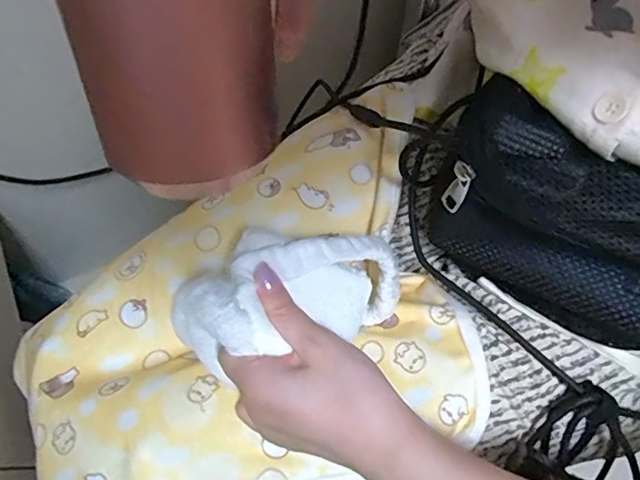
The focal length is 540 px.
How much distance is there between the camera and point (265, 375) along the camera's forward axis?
266mm

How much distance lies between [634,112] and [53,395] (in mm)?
376

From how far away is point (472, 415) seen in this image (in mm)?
316

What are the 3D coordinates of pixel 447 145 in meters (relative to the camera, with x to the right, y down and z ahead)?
(0.081, -0.060, 0.335)

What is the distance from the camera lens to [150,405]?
0.332 m

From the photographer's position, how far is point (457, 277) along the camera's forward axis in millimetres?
364

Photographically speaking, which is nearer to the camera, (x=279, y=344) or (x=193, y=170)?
(x=193, y=170)

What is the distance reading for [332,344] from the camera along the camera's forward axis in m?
0.270

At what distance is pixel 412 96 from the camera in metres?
0.393

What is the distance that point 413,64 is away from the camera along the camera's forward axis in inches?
17.03

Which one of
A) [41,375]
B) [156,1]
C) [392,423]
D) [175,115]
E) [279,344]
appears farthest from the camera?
[41,375]

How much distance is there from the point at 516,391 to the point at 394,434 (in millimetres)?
110

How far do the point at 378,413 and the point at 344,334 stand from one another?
0.068m

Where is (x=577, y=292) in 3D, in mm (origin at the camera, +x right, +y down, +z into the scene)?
(148, 30, 301)

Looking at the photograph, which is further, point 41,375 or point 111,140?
point 41,375

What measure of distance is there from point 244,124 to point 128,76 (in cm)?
4.4

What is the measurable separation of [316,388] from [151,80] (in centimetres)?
15.6

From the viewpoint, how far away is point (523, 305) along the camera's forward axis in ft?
1.084

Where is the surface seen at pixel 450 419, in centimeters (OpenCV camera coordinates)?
(7.8, 10.6, 31.5)

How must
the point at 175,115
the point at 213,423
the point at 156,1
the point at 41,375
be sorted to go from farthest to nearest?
the point at 41,375 → the point at 213,423 → the point at 175,115 → the point at 156,1

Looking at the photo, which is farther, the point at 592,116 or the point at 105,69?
the point at 592,116

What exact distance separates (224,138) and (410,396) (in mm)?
192

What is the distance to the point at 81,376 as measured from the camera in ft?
1.214
